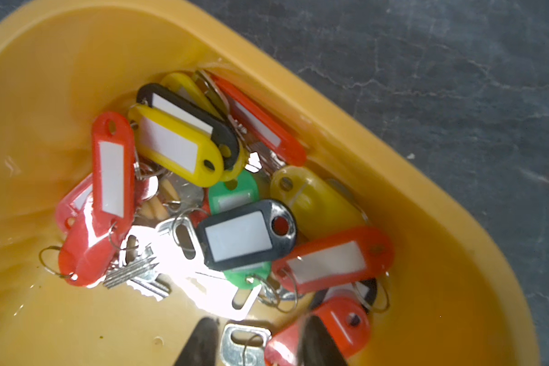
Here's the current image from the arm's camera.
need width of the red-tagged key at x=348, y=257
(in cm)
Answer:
1.9 cm
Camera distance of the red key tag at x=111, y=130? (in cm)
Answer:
The camera is 12.6 cm from the red key tag at x=111, y=130.
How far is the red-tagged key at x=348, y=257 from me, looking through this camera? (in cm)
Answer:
I'd estimate 11.8 cm.
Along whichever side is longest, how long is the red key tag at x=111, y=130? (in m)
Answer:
Around 0.042 m long.
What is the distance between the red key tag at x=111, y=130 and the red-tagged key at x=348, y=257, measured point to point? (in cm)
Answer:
approx 10.6 cm
